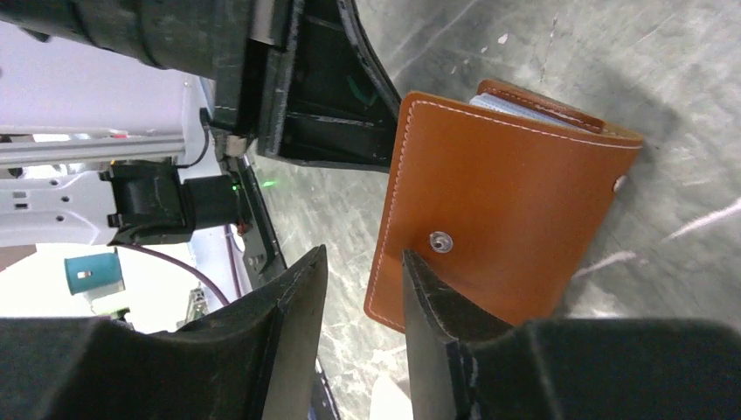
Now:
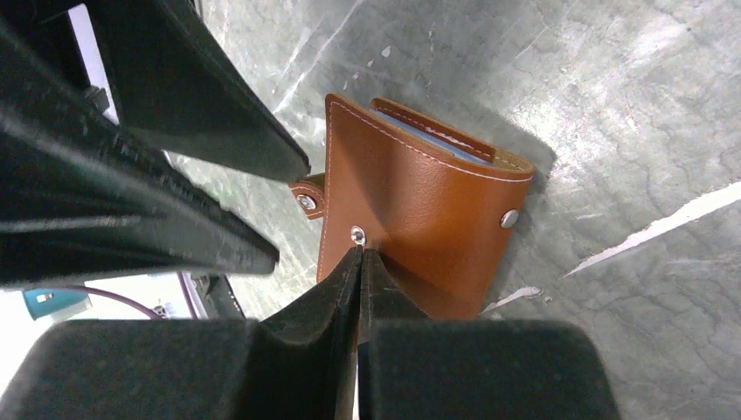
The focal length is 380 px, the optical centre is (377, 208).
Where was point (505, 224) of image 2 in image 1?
[616, 188]
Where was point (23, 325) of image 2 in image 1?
[64, 297]
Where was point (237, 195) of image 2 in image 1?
[312, 176]
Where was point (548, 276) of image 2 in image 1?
[646, 241]
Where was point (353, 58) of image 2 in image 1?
[466, 45]
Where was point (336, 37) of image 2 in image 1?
[452, 26]
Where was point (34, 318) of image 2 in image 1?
[72, 293]
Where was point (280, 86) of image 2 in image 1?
hidden
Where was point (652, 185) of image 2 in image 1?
out of view
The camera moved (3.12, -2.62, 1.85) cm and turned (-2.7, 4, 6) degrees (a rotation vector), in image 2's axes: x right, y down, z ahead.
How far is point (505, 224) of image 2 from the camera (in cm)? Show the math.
Same point in image 1: (616, 188)
Lens distortion: small
Without the rotation = (616, 188) rotated by (2.7, -4, -6) degrees = (577, 148)
Parallax in y = 148 - 224 = -76 px
Pixels from centre = 148 - 208 = -60 px
Depth = (focal length * move down - pixels from centre * move ahead) / parallax = (380 * (-2.62) - (-60) * 1.85) / (-76) = (-995.6 - (-111)) / (-76) = -884.6 / (-76) = 11.6 cm
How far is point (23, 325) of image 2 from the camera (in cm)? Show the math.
Same point in image 1: (64, 297)
Lens distortion: small
Without the rotation = (64, 297) rotated by (2.7, -4, -6) degrees = (32, 318)
Parallax in x = 32 - 23 = 9 px, too small to triangulate
Depth by eye ~ 207.7 cm
